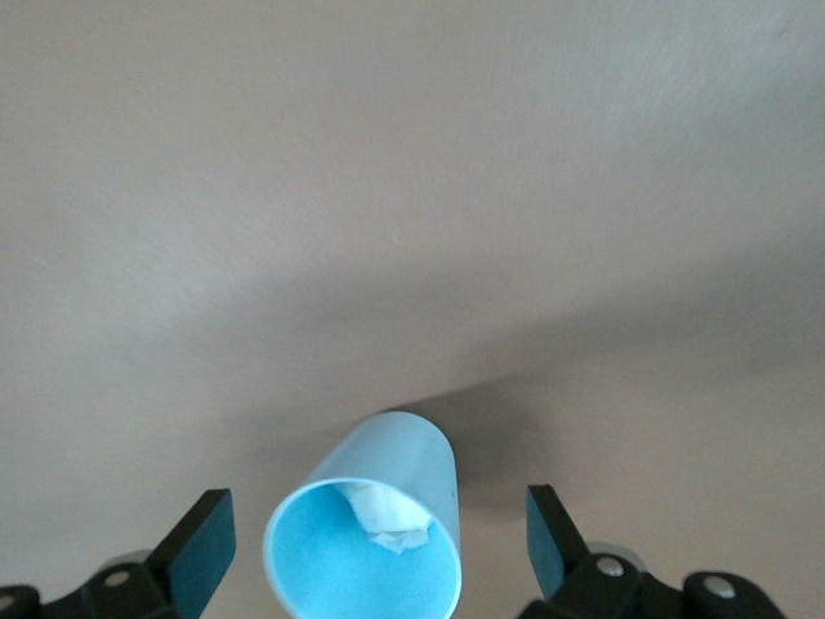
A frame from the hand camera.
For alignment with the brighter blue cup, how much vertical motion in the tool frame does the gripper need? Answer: down by 5 centimetres
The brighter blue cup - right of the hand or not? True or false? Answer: false
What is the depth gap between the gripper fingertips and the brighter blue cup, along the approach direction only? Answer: 3 centimetres
